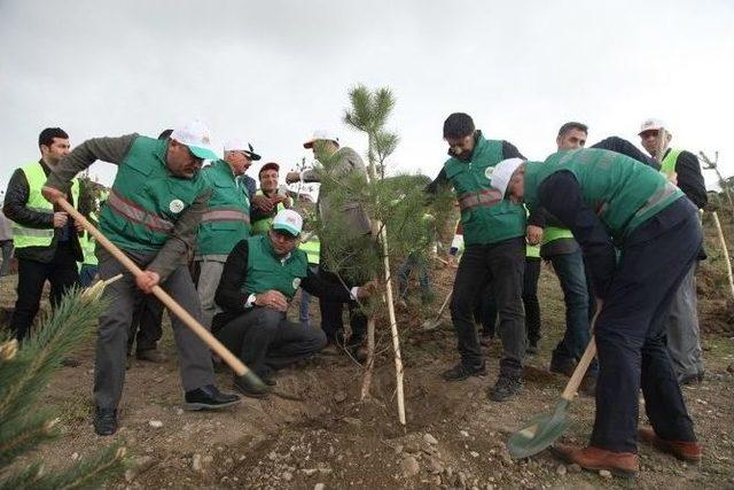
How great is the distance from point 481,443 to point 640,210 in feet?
4.73

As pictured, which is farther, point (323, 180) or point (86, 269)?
point (86, 269)

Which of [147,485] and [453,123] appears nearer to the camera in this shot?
[147,485]

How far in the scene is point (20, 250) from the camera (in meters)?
3.57

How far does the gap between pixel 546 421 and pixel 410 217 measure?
1.46 metres

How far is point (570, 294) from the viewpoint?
12.3 feet

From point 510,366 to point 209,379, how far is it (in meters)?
1.96

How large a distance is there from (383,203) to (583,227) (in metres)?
1.26

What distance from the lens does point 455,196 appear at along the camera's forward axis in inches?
140

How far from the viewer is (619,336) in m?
2.32

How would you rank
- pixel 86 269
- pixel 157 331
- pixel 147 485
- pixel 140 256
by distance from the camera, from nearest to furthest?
pixel 147 485
pixel 140 256
pixel 157 331
pixel 86 269

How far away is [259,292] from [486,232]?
5.55 ft

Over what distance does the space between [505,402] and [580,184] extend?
1533mm

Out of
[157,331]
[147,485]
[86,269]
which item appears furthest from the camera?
[86,269]

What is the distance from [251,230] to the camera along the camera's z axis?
4.78 m

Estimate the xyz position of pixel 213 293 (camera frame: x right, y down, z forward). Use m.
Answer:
(-1.22, 0.38, 3.92)

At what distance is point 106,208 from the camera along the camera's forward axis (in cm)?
290

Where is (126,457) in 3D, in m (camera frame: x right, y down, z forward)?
(-0.55, 0.49, 1.13)

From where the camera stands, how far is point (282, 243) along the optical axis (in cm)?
356

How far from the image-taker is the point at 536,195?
8.54ft

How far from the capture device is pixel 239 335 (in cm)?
352

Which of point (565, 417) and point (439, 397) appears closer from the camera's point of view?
point (565, 417)

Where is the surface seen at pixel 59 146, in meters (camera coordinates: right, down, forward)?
(-2.40, -0.77, 3.85)
